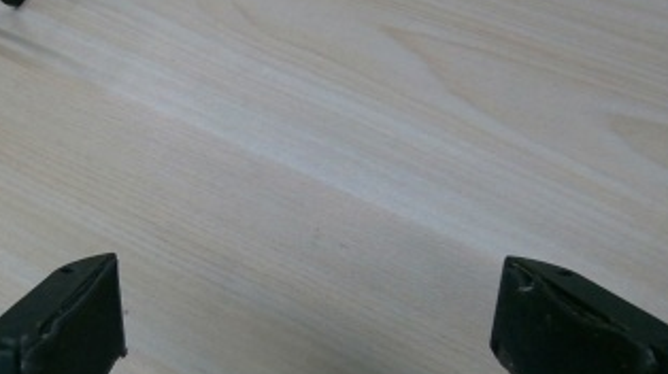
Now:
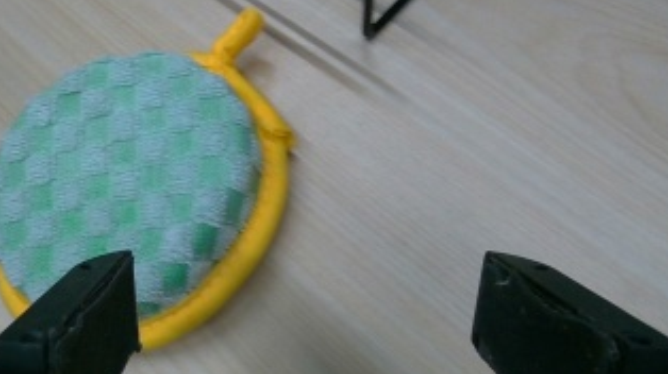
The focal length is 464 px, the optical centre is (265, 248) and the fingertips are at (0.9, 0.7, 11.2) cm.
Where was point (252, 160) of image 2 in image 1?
out of view
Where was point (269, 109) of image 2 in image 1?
out of view
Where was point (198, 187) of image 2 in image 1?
out of view
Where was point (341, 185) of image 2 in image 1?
[2, 145]
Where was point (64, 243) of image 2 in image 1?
out of view
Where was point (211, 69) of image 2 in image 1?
out of view
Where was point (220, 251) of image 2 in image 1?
out of view
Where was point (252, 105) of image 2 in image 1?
out of view
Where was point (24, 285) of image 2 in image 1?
out of view
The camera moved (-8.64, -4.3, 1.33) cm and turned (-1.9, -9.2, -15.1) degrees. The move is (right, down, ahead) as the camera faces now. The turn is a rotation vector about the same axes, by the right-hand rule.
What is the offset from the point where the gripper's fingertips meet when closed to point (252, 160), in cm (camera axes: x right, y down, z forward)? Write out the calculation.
Match in image 1: out of view, so can't triangulate
Depth ≈ 15.9 cm
Right of the camera = (x - centre x) · depth / focal length = (252 - 265) · 15.9 / 464 = -0.4 cm
Down from the camera = (y - centre y) · depth / focal length = (160 - 248) · 15.9 / 464 = -3.0 cm
Offset = (right, down, depth) - fingertips = (-0.4, -3.0, 15.9) - (0.9, 0.7, 11.2) = (-1.3, -3.7, 4.7) cm
Between the fingers? no
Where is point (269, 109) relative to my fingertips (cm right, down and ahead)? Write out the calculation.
Match in image 1: out of view, so can't triangulate
Depth ≈ 17.6 cm
Right of the camera = (x - centre x) · depth / focal length = (269 - 265) · 17.6 / 464 = 0.2 cm
Down from the camera = (y - centre y) · depth / focal length = (109 - 248) · 17.6 / 464 = -5.3 cm
Offset = (right, down, depth) - fingertips = (0.2, -5.3, 17.6) - (0.9, 0.7, 11.2) = (-0.7, -6.0, 6.4) cm
Between the fingers? no
